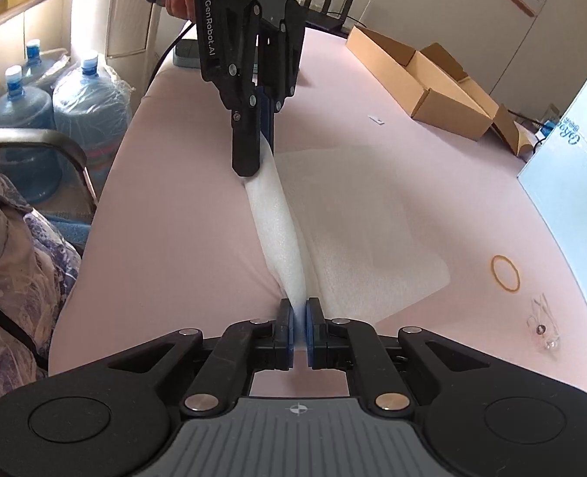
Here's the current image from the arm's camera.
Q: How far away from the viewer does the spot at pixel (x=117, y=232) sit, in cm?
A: 16.8
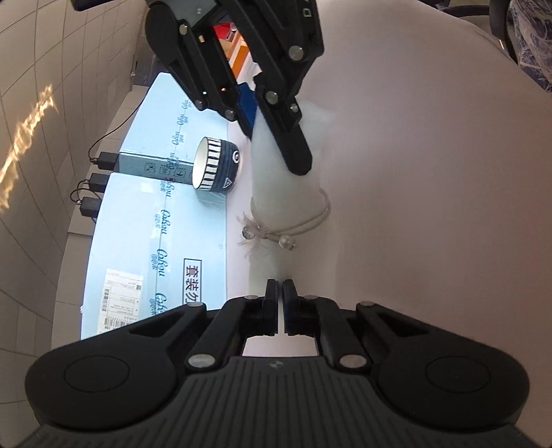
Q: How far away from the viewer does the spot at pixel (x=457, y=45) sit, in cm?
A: 11.1
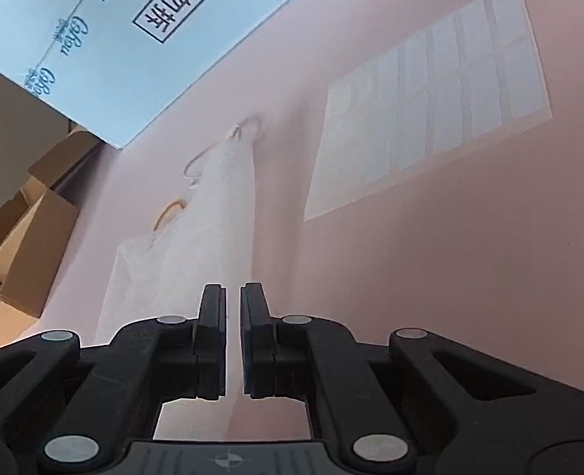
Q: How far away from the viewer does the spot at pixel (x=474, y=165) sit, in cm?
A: 17.5
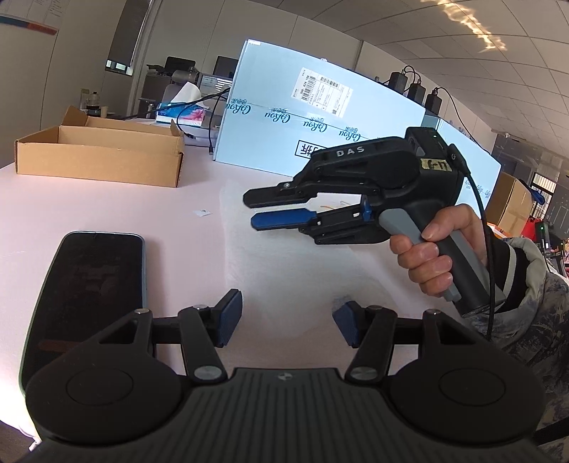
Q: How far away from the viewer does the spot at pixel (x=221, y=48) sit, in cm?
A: 331.2
